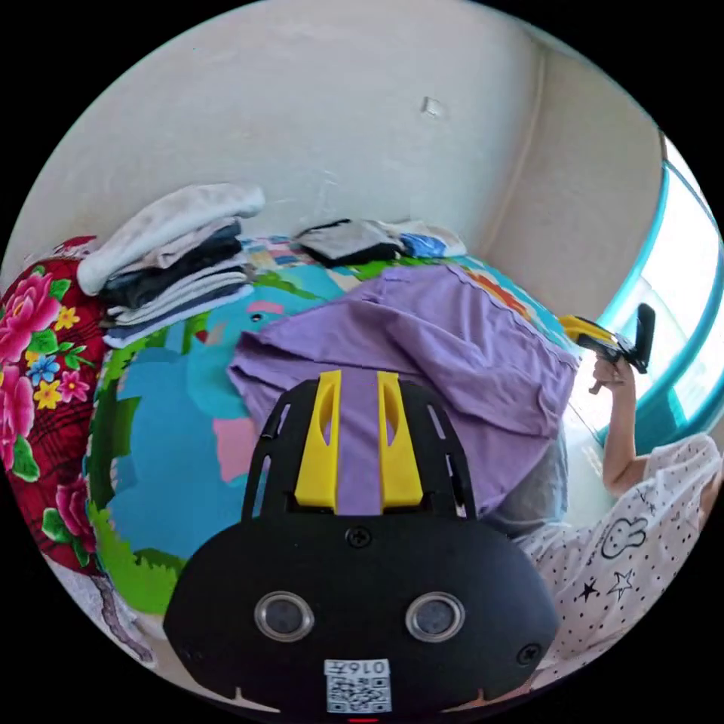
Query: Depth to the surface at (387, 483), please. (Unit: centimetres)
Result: 6.5
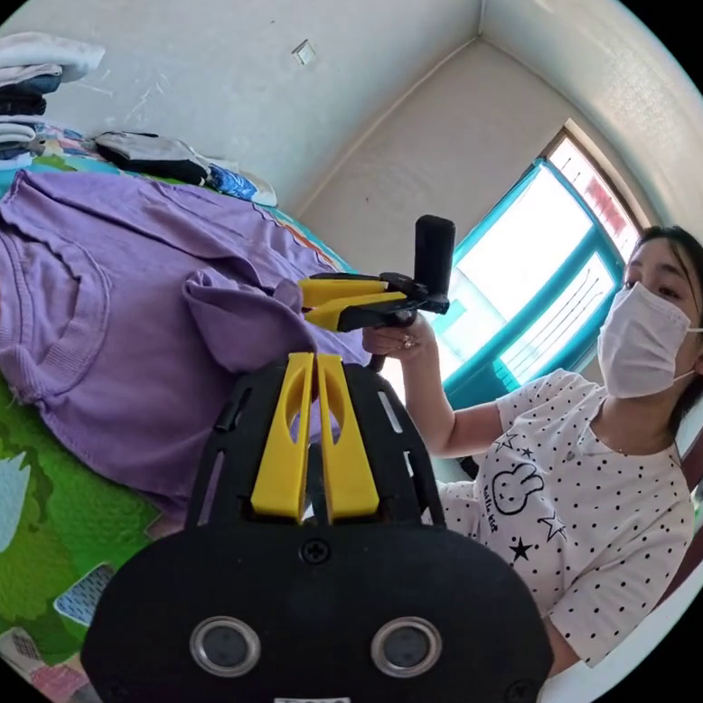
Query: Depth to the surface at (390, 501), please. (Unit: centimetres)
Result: 6.2
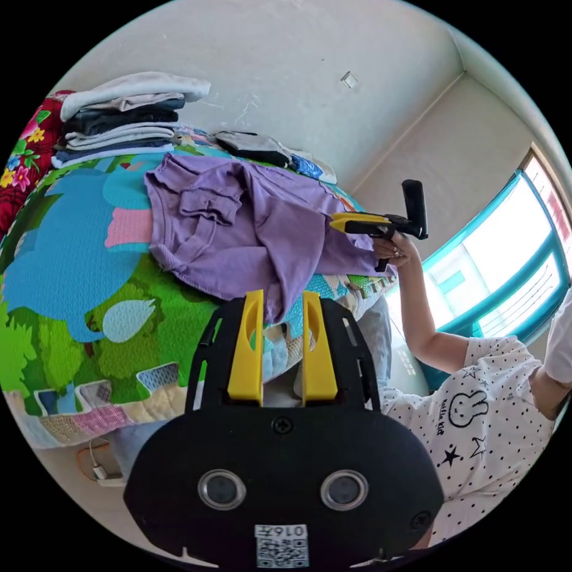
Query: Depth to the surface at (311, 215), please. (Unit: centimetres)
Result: 31.1
